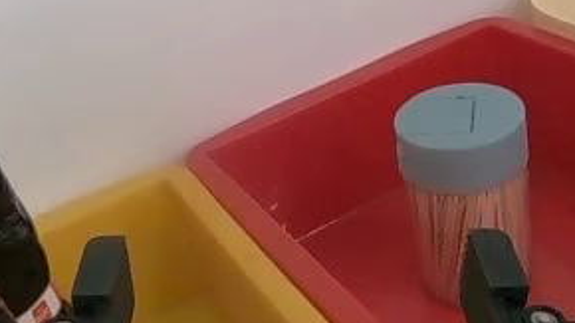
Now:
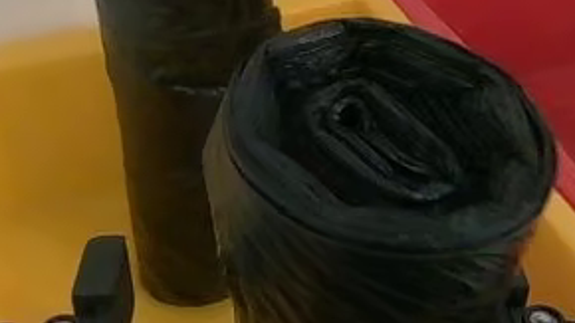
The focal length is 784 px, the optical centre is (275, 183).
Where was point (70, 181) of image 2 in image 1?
out of view
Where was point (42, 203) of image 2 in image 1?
out of view
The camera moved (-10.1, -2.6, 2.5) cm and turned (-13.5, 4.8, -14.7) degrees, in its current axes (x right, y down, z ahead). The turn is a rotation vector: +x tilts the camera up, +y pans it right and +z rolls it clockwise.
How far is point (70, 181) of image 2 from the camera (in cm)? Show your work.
Match in image 1: out of view, so can't triangulate
Estimated depth ~ 32.1 cm
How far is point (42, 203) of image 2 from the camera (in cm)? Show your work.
Match in image 1: out of view, so can't triangulate
Estimated depth ~ 32.2 cm
